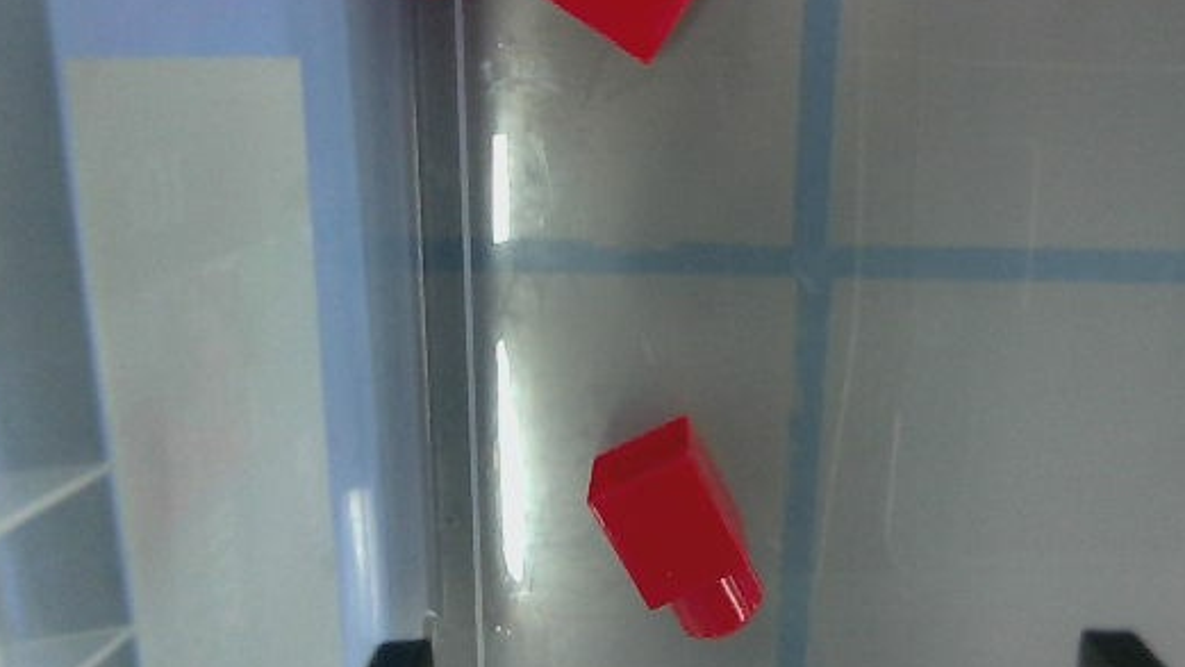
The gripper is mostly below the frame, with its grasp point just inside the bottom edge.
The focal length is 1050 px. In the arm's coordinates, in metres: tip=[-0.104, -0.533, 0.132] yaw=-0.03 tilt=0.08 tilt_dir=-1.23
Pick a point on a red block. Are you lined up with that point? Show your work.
Red block: at (658, 499)
Spot straight below the gripper: (698, 378)
Gap right in the picture: about -0.013 m
Gap up in the picture: about -0.022 m
Picture right, in the arm's axes = (cos(yaw), sin(yaw)) = (cos(-0.03), sin(-0.03)) = (1.000, -0.030)
Picture up, in the arm's axes = (-sin(yaw), cos(yaw)) = (0.030, 1.000)
Move = gap right * picture right + gap up * picture up = -0.013 * (1.000, -0.030) + (-0.022) * (0.030, 1.000) = (-0.014, -0.022) m
Goal = tip + move = (-0.104, -0.533) + (-0.014, -0.022) = (-0.118, -0.555) m
Length of the move = sqrt((-0.014)^2 + (-0.022)^2) = 0.026 m
Lined up (within 0.02 m)? 0.026 >= 0.02, so no
